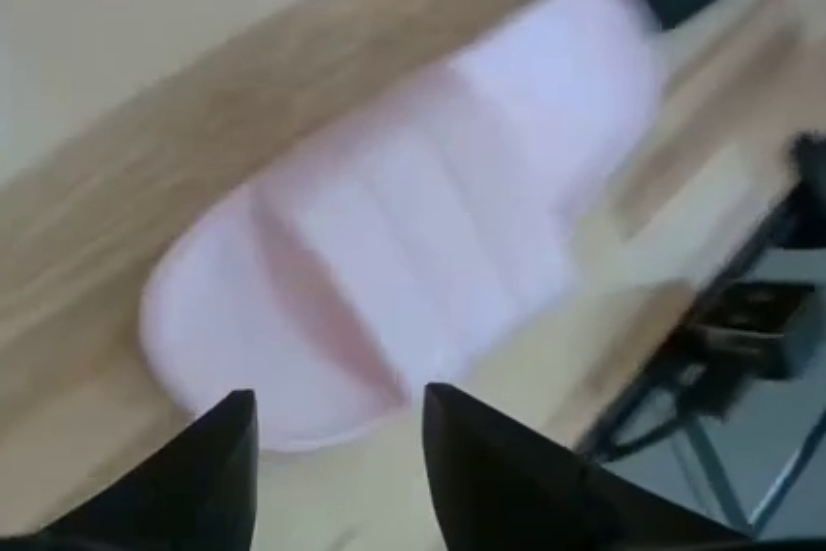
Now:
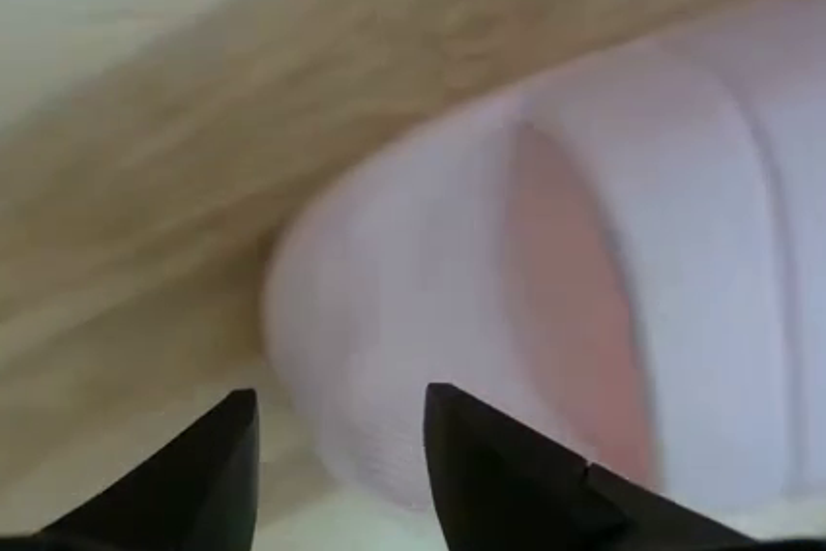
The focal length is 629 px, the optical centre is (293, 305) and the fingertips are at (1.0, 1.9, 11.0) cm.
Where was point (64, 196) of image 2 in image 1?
[0, 255]
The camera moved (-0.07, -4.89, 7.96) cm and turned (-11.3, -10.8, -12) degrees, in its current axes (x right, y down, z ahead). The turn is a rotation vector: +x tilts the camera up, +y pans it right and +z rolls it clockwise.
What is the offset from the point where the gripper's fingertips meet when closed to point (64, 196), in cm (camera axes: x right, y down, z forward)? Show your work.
Match in image 1: (0, 255)
Lens distortion: small
Corrected for the turn = (0, 255) rotated by (11.3, 10.8, 12) degrees = (153, 87)
Shift in y = 87 − 196 = -109 px
Pixels from centre = 87 − 305 = -218 px
Depth = (focal length × move down − pixels from centre × move ahead) / shift = (629 × (-4.89) − (-218) × 7.96) / (-109) = (-3075.81 − (-1735.28)) / (-109) = -1340.53 / (-109) = 12.3 cm
Right of the camera = (x − centre x) × depth / focal length = (64 − 293) × 12.3 / 629 = -4.5 cm
Down from the camera = (y − centre y) × depth / focal length = (196 − 305) × 12.3 / 629 = -2.1 cm
From the fingertips = (right, down, depth) − fingertips = (-4.5, -2.1, 12.3) − (1.0, 1.9, 11.0) = (-5.5, -4.0, 1.3) cm
Would closing now pinch that exact spot? no
